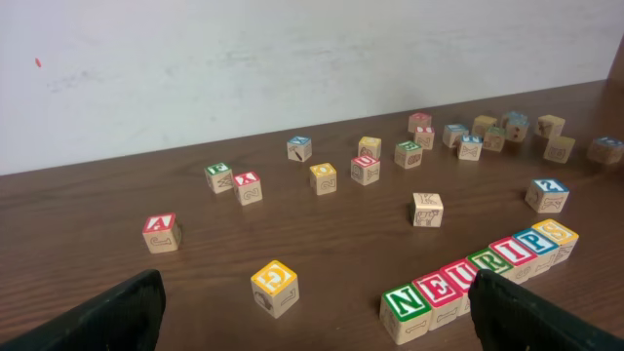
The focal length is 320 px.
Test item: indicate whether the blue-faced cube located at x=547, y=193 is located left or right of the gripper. right
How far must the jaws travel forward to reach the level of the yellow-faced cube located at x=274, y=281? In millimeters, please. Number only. 133
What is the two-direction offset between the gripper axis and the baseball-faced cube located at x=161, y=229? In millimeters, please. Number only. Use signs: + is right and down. [-163, 126]
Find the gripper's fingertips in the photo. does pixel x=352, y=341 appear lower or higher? lower
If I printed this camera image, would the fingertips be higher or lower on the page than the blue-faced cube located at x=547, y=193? lower
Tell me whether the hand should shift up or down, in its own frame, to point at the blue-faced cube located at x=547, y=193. down
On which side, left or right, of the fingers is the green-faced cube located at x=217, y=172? left
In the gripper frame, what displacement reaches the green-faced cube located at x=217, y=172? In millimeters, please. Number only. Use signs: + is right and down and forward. [-134, 115, 324]
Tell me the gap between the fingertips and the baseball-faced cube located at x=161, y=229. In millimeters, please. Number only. 290
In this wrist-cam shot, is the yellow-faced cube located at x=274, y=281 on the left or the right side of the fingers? left
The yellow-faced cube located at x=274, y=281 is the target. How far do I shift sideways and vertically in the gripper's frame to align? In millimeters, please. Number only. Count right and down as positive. [-34, 128]
